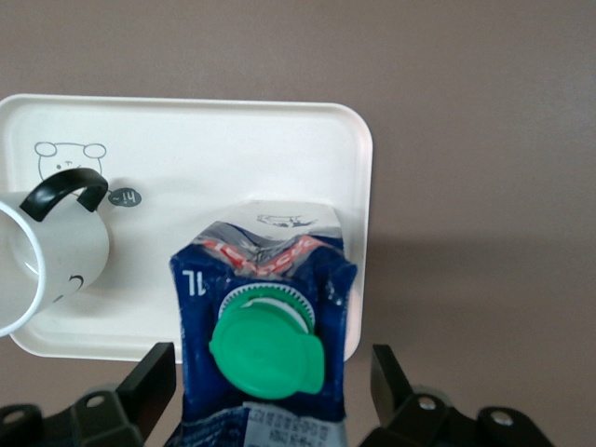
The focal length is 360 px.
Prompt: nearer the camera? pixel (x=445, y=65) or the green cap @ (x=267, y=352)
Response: The green cap @ (x=267, y=352).

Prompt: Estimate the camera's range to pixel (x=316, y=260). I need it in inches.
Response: Approximately 4.9 in.

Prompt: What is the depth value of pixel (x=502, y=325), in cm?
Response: Approximately 30.8 cm.

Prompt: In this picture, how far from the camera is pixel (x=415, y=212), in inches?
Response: Approximately 11.7 in.

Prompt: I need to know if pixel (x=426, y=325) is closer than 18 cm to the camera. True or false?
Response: False.

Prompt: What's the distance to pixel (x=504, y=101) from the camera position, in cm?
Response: Approximately 28.2 cm.

